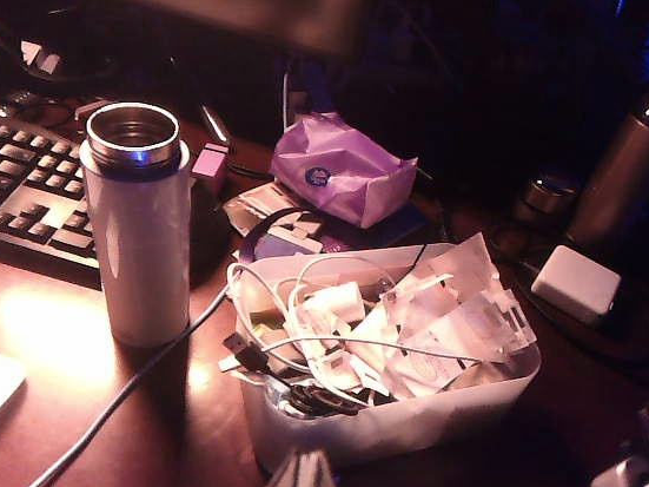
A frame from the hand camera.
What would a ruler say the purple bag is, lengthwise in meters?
~0.152 m
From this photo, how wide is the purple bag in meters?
~0.093 m
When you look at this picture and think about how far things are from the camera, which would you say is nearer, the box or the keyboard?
the box
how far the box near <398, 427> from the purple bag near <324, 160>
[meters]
~0.297 m
